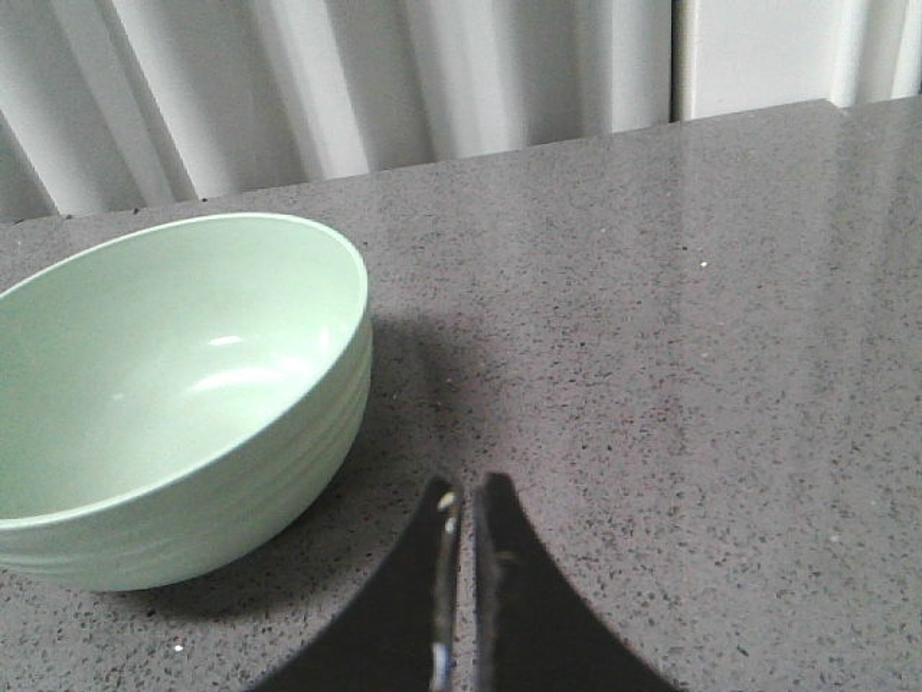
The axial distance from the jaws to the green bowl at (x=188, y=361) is 26 cm.
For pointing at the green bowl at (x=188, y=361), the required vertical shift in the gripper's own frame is down.
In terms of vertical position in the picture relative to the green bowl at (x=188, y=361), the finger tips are further down.
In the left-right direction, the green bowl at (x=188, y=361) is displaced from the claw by 15 cm left.
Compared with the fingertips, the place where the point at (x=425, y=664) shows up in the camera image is lower.
